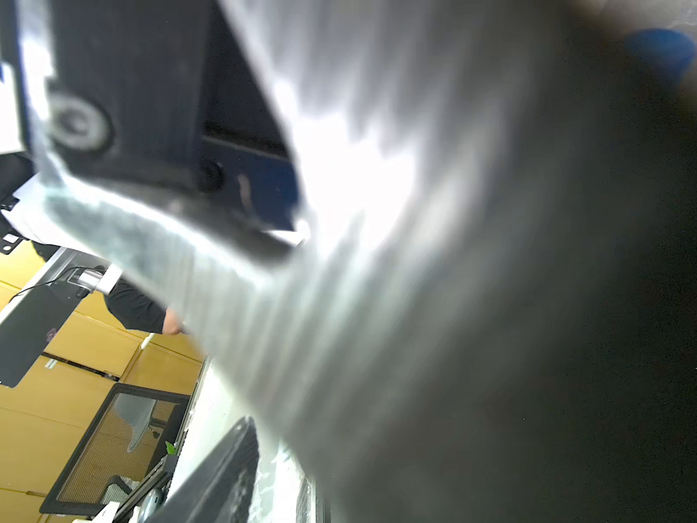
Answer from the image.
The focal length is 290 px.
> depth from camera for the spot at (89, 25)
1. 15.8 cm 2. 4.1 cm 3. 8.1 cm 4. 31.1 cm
2
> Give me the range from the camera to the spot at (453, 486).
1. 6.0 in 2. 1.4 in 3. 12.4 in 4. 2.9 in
2
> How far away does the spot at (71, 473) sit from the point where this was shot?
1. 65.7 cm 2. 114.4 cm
2
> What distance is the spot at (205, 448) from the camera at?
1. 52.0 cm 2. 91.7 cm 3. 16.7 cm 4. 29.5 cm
1
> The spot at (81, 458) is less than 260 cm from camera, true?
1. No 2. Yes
2
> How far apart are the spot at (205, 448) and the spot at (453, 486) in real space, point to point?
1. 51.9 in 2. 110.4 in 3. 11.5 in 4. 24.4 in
4
